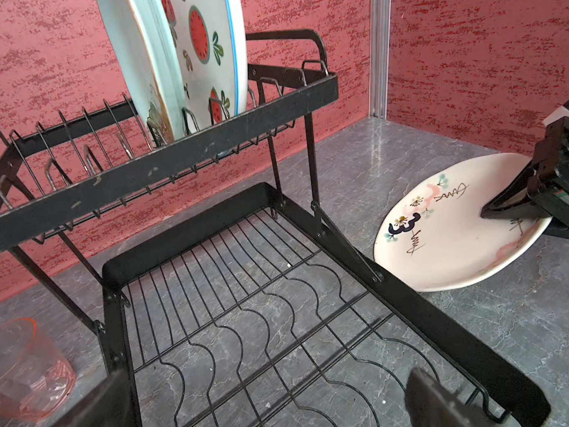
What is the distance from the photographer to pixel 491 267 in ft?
0.921

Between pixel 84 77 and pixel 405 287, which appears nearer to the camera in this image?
pixel 405 287

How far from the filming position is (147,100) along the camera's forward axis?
0.972 feet

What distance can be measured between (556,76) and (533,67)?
37 millimetres

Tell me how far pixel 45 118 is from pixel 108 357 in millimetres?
394

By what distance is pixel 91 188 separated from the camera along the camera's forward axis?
0.156 metres

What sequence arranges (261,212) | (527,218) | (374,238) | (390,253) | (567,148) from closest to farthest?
(567,148)
(527,218)
(390,253)
(374,238)
(261,212)

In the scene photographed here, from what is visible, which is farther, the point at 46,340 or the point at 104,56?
the point at 104,56

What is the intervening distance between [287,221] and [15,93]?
0.457 m

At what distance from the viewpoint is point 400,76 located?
0.743 meters

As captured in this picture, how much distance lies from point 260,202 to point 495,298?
340 mm

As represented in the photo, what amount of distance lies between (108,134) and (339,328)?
19.09 inches

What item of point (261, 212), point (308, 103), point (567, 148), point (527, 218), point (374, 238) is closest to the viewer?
point (308, 103)

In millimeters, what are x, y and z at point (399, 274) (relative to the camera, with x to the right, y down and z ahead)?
(143, 72, 358)

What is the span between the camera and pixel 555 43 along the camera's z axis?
492 millimetres

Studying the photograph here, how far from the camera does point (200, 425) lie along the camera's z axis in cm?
26.9

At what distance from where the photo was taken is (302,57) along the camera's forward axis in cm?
64.3

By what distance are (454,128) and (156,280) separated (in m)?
0.707

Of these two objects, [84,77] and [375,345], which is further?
[84,77]

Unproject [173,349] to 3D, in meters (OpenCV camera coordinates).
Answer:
(-0.140, 0.160, 0.338)

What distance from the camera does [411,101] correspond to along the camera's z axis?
0.744 m

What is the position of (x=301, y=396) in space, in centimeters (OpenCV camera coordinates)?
(1.7, 17.3, 27.7)

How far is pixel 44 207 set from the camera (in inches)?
5.77
